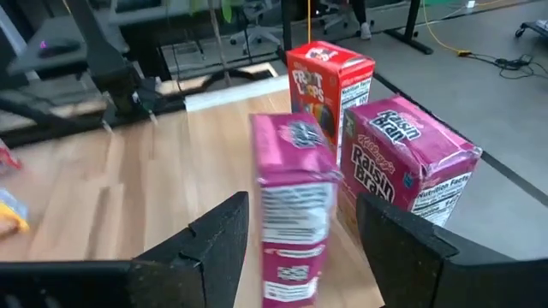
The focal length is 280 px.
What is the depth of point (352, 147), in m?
0.20
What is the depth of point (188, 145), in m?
0.61
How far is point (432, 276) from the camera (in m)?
0.06
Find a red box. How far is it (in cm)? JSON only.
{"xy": [330, 69], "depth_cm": 23.1}
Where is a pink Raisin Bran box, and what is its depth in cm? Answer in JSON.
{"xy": [297, 174], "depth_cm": 12.7}
